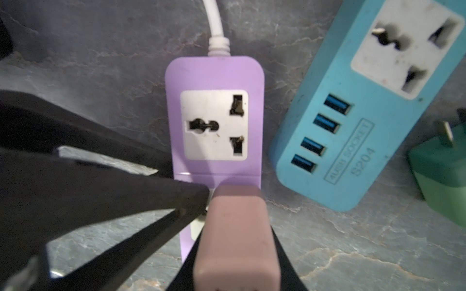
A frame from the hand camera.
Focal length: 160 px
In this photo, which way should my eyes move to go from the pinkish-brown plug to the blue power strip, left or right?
right
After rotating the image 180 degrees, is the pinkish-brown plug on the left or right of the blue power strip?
right
